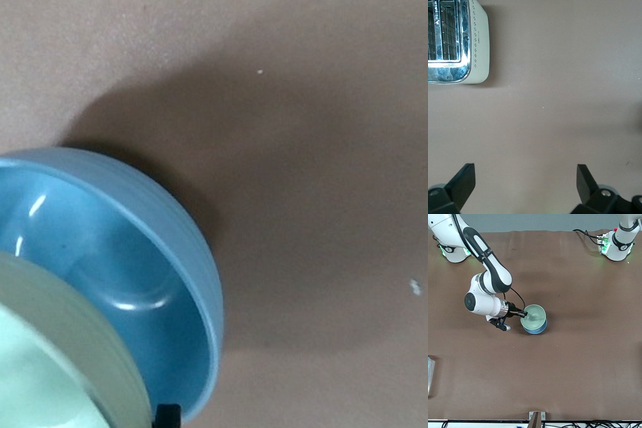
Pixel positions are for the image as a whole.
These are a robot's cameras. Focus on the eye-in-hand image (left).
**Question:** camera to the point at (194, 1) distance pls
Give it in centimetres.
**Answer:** Depth: 17.5 cm.

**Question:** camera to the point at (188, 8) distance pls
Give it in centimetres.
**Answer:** Depth: 17.6 cm.

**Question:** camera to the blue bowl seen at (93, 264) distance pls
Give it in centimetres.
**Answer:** Depth: 22.0 cm.

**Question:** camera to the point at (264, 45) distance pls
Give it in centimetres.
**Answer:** Depth: 17.4 cm.

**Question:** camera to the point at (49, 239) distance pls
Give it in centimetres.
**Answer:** Depth: 21.4 cm.

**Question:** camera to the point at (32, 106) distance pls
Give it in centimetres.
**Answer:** Depth: 21.6 cm.

